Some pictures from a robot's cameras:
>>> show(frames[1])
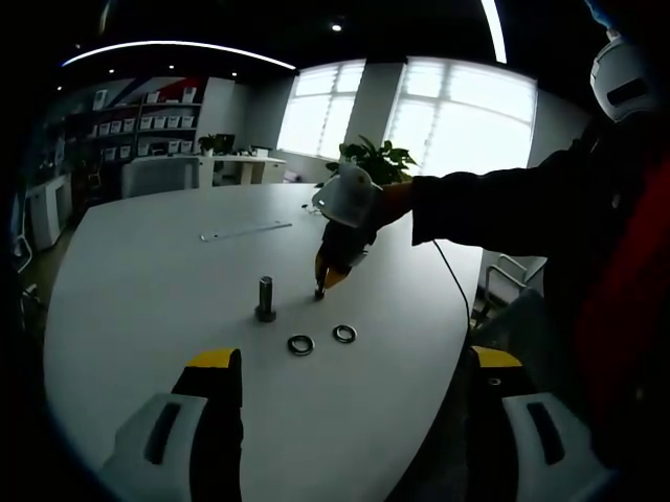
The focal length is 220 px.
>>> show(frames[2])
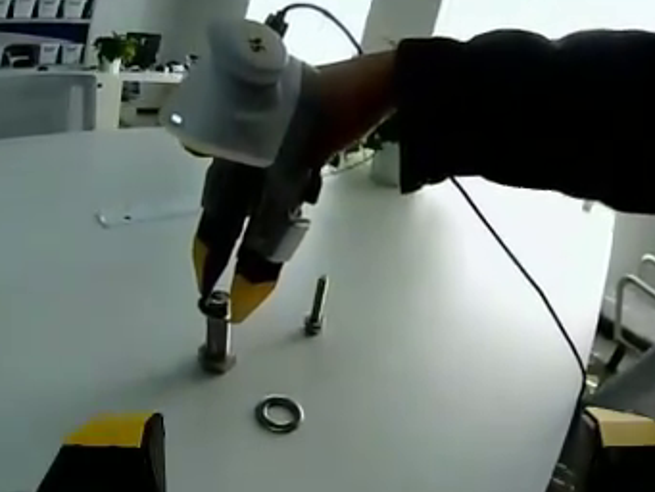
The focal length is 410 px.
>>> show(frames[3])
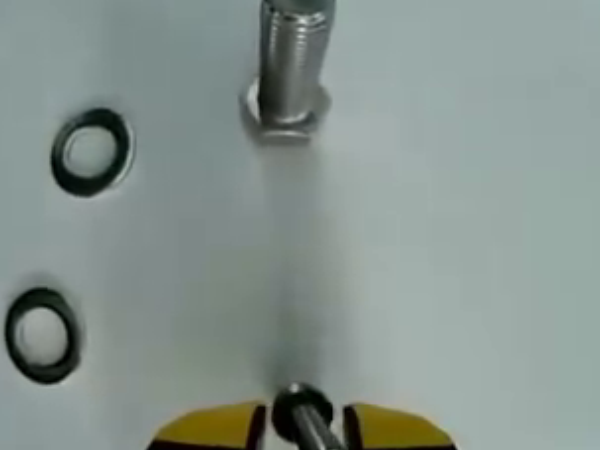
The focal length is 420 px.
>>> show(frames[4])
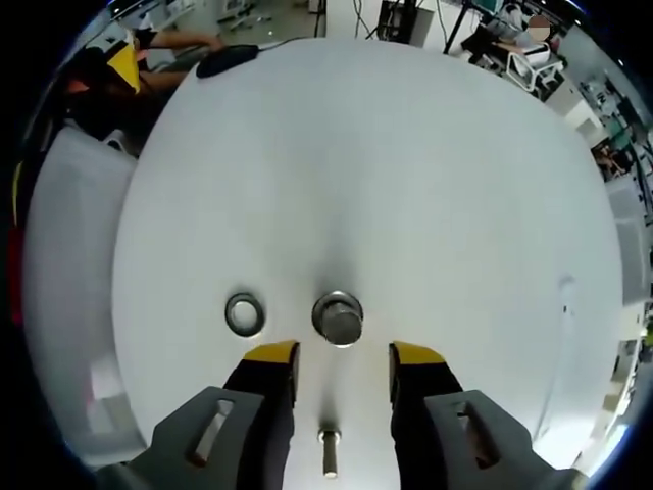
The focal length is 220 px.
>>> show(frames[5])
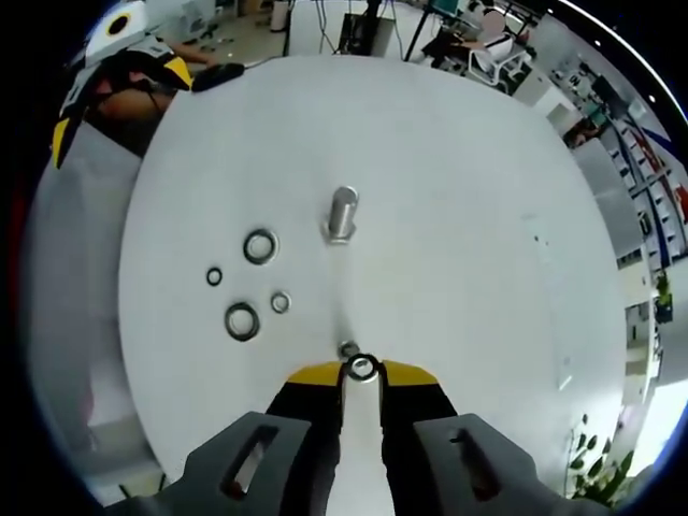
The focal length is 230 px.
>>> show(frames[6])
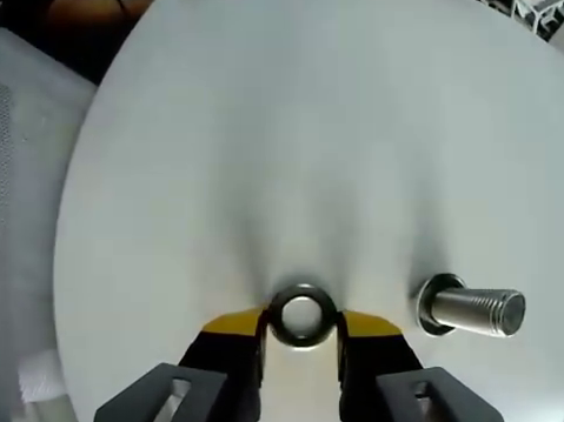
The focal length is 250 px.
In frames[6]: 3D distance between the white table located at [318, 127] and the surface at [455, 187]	10 cm
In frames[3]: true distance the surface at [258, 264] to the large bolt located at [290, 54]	7 cm
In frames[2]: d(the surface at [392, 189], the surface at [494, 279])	45 cm
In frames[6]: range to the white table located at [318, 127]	15 cm
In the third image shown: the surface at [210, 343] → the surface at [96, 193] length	7 cm
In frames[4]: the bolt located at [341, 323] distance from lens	9 cm
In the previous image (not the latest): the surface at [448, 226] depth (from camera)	25 cm
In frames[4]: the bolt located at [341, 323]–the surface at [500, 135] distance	32 cm
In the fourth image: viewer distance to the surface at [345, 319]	9 cm
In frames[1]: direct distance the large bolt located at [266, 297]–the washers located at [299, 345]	8 cm
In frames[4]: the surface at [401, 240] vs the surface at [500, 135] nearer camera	The surface at [401, 240]
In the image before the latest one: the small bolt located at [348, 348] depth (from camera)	19 cm
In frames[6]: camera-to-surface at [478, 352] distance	11 cm
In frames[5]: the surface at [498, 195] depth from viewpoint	28 cm
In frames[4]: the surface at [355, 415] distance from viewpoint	14 cm
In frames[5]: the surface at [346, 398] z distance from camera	18 cm
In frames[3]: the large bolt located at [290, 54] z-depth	11 cm
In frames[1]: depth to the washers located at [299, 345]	28 cm
